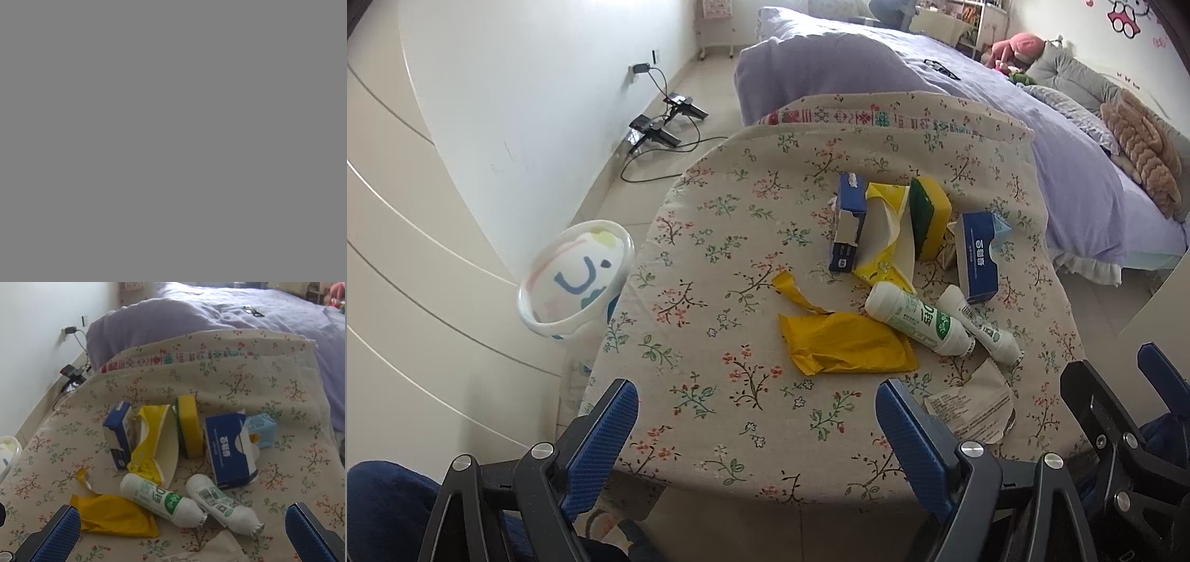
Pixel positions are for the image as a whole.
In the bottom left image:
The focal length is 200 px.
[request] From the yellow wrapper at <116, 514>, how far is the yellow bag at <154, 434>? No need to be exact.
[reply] 12 centimetres
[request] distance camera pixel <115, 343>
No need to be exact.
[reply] 47 centimetres
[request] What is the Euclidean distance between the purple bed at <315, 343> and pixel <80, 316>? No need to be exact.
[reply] 163 centimetres
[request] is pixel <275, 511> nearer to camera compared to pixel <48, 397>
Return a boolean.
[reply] true
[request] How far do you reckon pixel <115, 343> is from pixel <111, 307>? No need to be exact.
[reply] 220 centimetres
